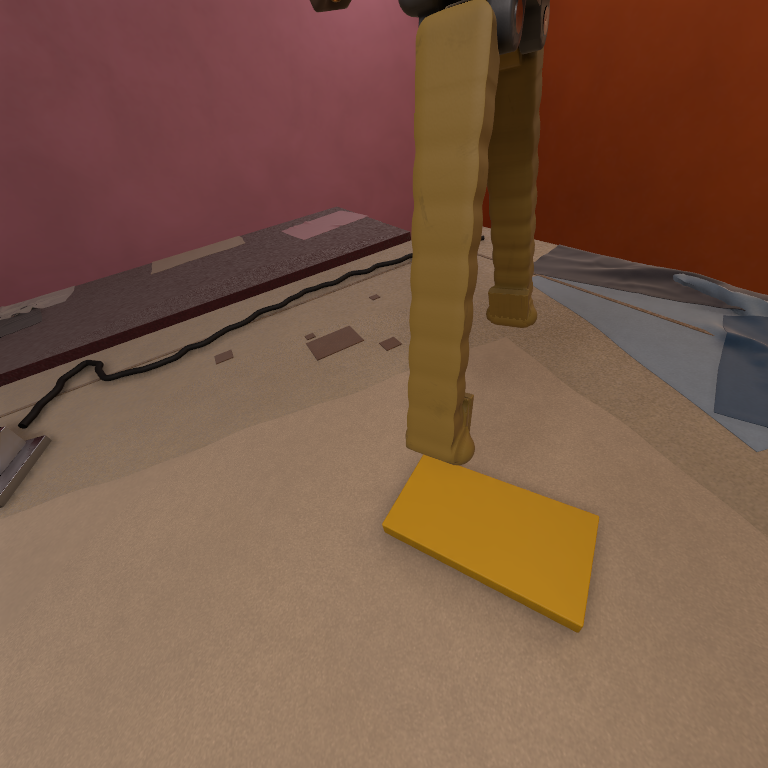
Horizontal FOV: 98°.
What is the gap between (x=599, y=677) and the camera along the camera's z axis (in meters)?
0.295

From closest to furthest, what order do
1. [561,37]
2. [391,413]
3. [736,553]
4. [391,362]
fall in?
1. [736,553]
2. [391,413]
3. [391,362]
4. [561,37]

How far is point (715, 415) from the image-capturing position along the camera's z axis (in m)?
0.474

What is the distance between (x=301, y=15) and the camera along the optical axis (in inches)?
66.86

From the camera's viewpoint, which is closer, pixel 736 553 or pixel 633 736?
pixel 633 736

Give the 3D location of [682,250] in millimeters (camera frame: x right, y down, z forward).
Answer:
(1480, -662, 1660)

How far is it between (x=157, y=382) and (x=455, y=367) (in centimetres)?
85.9

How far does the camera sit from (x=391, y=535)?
41.9 centimetres

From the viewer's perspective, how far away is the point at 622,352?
0.606 meters

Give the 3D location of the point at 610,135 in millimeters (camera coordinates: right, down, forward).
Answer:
(1166, -1279, 1724)

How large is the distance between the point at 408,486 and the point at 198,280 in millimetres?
1347

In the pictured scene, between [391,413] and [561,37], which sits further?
[561,37]

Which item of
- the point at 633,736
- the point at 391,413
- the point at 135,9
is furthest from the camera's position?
the point at 135,9

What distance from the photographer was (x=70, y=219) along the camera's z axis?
1.689m

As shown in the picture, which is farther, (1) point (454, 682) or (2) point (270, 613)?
(2) point (270, 613)

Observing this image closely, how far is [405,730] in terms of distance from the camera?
0.290 m

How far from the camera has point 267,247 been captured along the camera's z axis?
5.182 ft

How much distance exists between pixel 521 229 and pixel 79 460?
823 millimetres

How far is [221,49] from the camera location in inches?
64.19

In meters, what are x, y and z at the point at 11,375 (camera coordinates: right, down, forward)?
(-1.141, -0.026, 1.025)

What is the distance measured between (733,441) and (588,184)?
204.4cm

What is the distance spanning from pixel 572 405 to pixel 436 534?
0.311 metres

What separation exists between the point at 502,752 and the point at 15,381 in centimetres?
134.1
